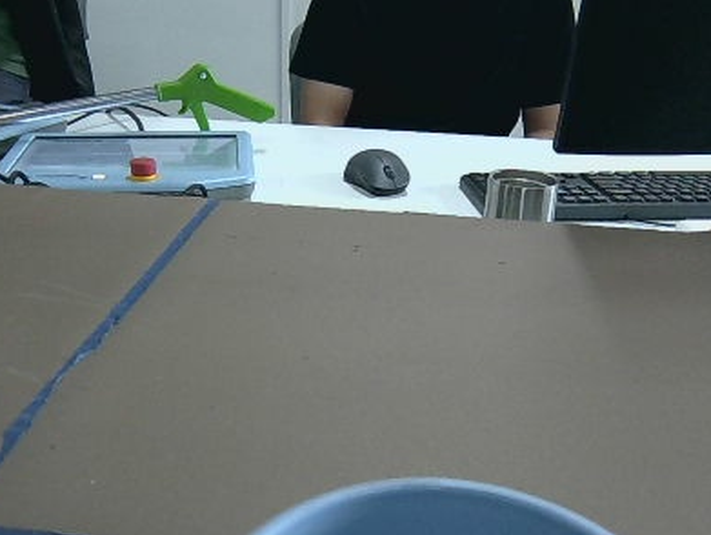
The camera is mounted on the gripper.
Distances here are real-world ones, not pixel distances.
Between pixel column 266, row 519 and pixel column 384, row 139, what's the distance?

Approximately 100.4 centimeters.

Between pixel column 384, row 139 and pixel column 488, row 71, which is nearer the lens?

Pixel column 384, row 139.

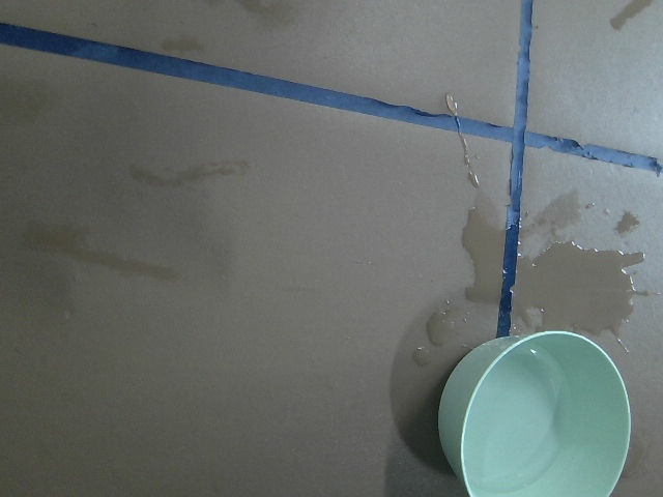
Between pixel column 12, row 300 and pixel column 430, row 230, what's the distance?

Approximately 22.9 centimeters.

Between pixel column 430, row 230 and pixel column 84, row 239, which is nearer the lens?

Pixel column 84, row 239.

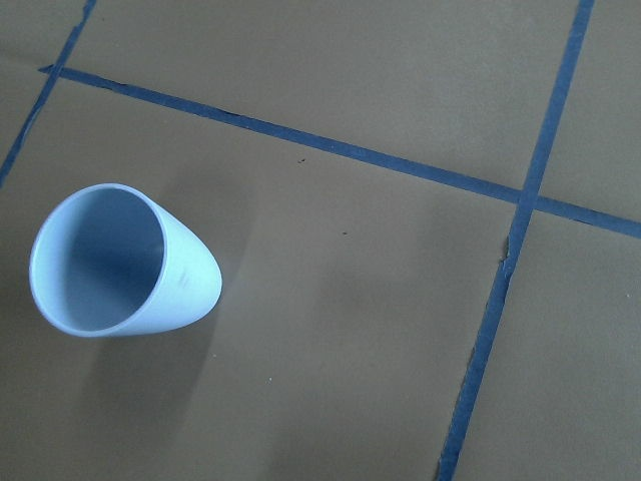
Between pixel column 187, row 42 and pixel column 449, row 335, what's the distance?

Approximately 31.0 centimeters.

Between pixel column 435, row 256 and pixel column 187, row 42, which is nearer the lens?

Pixel column 435, row 256.

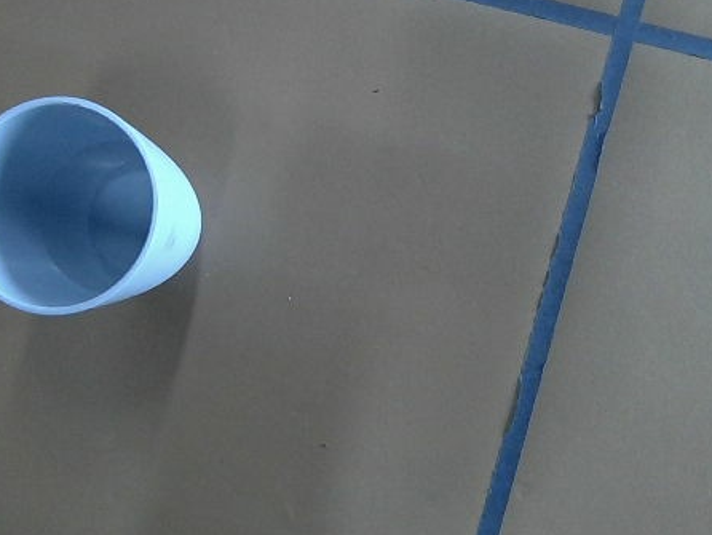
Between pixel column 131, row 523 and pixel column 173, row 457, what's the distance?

Approximately 3.8 centimeters.

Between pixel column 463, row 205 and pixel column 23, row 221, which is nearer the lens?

Pixel column 23, row 221.

